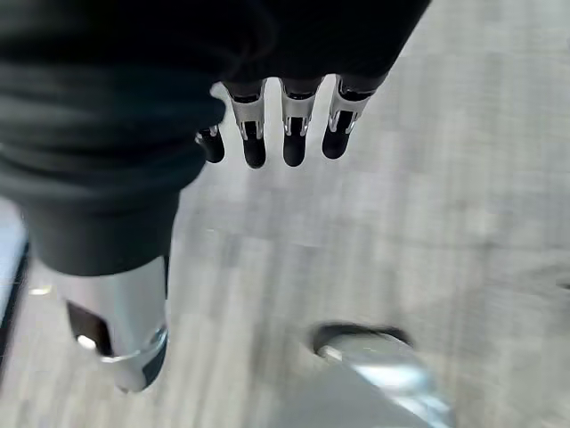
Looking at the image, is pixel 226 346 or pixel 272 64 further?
pixel 226 346

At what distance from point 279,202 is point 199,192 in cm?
21.9

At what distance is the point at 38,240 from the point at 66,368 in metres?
1.00

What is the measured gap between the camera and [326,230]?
2.036 feet

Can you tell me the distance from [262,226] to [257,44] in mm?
611

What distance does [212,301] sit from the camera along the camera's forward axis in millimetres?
691

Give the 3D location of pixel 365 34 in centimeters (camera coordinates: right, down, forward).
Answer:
(2.2, -4.6, 6.7)

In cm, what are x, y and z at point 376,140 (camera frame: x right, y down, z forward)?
(22.7, -18.7, 60.6)

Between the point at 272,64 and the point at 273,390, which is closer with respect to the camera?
the point at 272,64

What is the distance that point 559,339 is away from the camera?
18.83 inches

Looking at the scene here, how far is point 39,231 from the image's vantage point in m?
0.07

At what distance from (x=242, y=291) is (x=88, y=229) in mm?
623

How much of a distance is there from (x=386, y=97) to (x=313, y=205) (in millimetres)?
278

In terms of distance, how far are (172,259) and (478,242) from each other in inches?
27.02

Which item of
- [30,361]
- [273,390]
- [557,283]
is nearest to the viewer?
[557,283]

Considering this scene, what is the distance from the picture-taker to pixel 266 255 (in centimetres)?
65.9

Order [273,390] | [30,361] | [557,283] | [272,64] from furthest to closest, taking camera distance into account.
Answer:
[30,361], [273,390], [557,283], [272,64]

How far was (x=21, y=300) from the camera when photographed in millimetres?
892

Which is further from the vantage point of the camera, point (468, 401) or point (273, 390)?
point (273, 390)

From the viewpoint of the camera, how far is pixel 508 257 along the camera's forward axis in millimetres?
514

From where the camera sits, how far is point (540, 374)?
0.48 metres

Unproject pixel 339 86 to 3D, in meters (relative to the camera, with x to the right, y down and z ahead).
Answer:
(0.028, -0.057, 0.114)

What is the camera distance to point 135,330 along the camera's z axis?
8.4 centimetres
